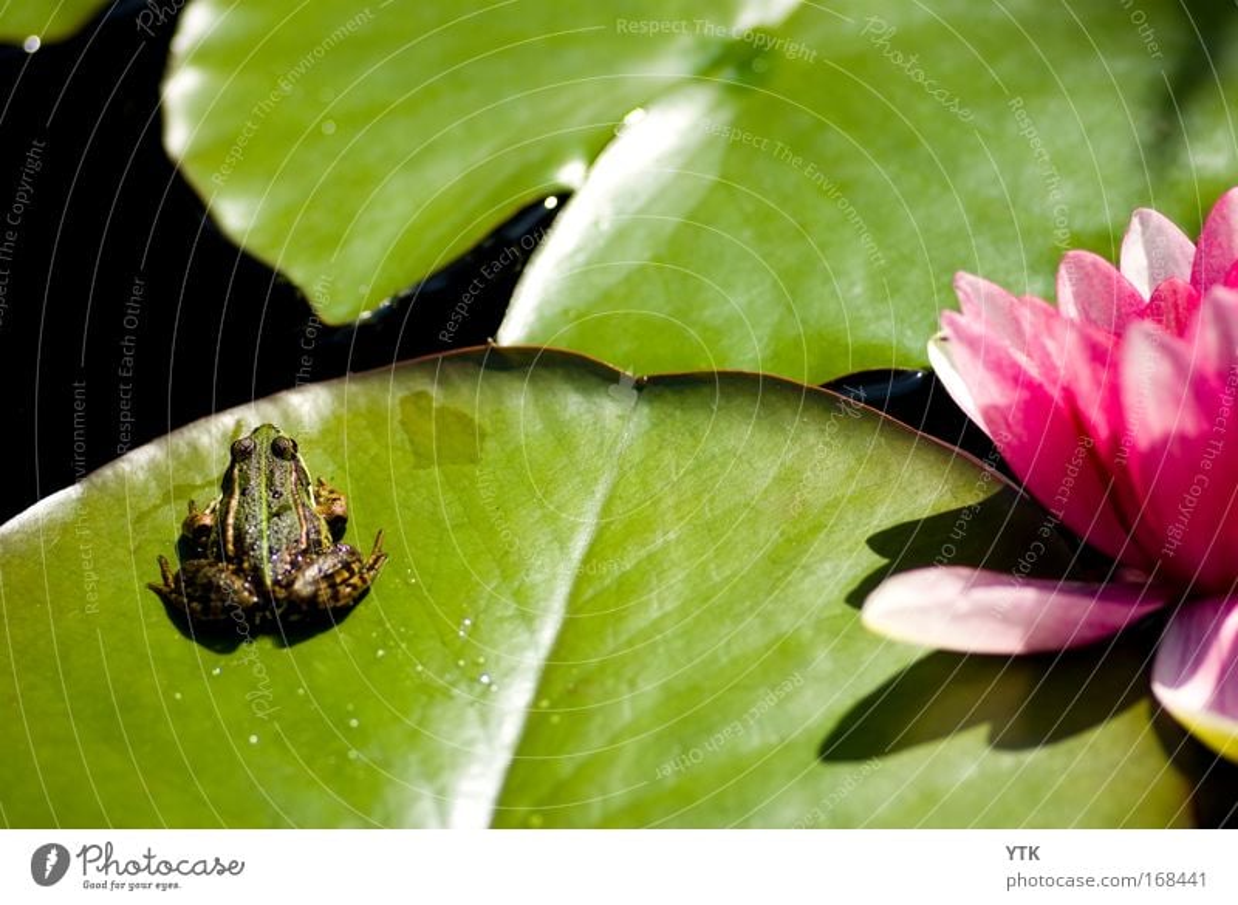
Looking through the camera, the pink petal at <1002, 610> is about 12.0 in away.
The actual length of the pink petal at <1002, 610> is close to 2.3 in.
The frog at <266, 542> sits 13.7 in from the camera.
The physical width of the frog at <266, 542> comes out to 1.9 in.
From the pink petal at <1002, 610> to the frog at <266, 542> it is 6.4 in.
